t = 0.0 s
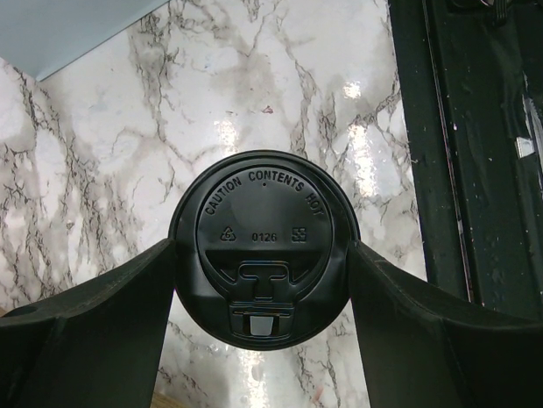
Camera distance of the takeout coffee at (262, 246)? 14.6 cm
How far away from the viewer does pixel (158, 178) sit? 27.6 cm
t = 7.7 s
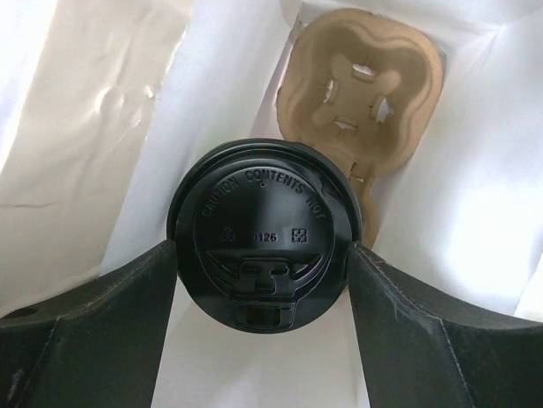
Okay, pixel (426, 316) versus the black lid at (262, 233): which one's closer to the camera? pixel (426, 316)
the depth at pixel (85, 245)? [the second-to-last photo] 27.2 cm
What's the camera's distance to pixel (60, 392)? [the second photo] 6.9 cm
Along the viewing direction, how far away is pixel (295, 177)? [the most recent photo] 14.2 cm
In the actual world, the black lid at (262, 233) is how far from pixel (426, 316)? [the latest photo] 8.3 cm
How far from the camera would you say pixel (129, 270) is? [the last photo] 10.9 cm
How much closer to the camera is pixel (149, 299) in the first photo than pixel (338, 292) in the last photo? 2.7 cm
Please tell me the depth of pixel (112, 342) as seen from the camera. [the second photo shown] 8.9 cm
